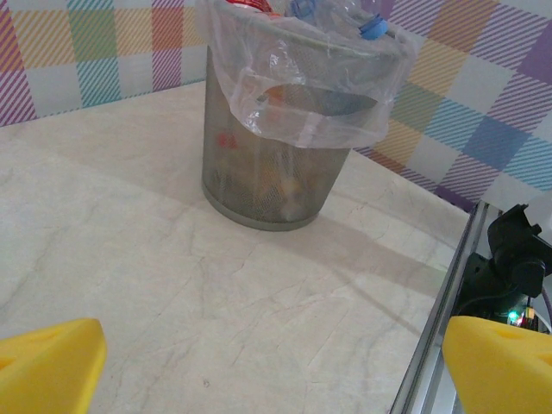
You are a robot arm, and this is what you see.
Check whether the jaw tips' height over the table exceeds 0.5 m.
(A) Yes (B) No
(B)
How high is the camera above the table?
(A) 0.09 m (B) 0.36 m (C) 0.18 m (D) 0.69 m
(B)
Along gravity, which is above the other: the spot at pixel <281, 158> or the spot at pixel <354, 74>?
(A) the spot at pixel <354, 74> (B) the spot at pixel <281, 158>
(A)
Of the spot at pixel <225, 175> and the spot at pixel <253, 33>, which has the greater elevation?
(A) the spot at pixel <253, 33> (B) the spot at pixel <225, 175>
(A)
